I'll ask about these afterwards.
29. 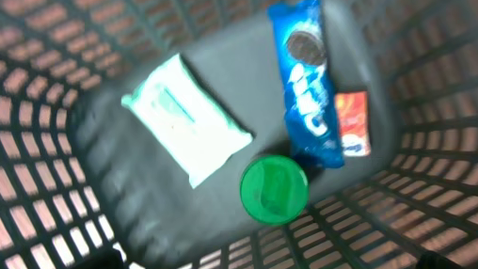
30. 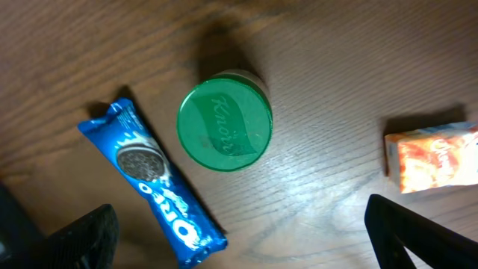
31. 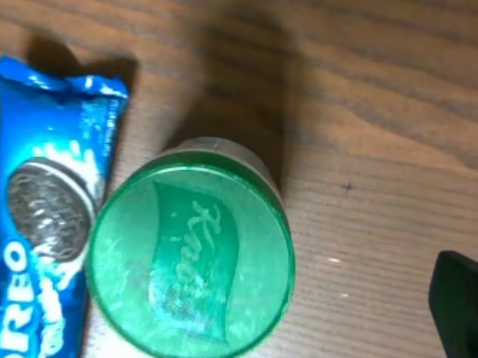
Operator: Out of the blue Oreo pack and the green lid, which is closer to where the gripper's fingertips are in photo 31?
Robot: The green lid
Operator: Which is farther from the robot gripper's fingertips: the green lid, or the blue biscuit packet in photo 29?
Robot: The blue biscuit packet
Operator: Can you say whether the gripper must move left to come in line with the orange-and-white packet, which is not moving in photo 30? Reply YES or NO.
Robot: NO
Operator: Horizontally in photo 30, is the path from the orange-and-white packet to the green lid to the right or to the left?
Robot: Left
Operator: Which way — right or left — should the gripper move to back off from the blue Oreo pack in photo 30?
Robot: Right
